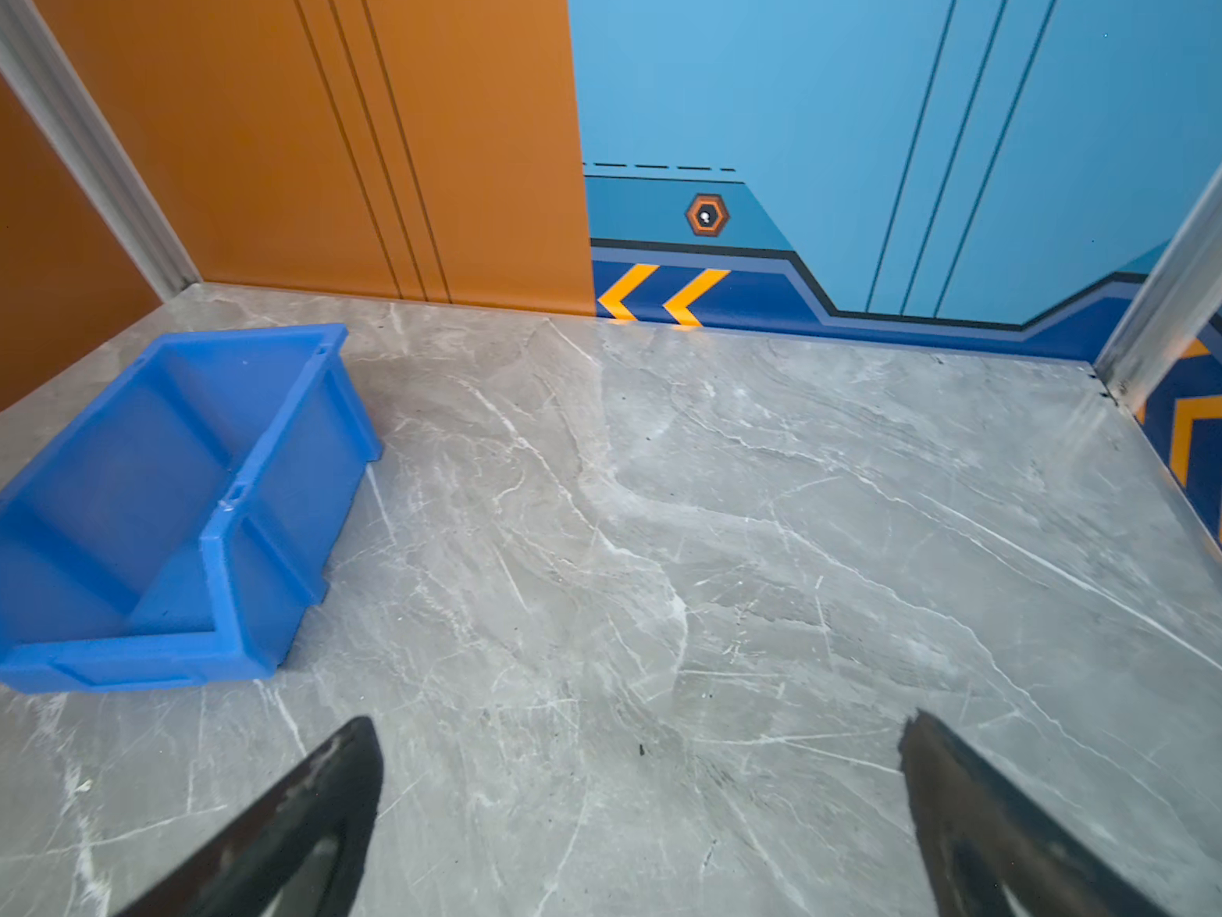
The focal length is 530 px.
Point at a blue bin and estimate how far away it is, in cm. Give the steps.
Location: (135, 572)
Edge pixels: (151, 344), (172, 686)
Apparent size = √((172 - 151)² + (686 - 344)²) = 343 px
Real size ≈ 25.8 cm
Depth = focal length · real size / apparent size = 530 · 25.8 / 343 = 39.9 cm
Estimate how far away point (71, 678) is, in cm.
31.6
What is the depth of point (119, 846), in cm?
29.0
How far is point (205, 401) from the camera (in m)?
0.463
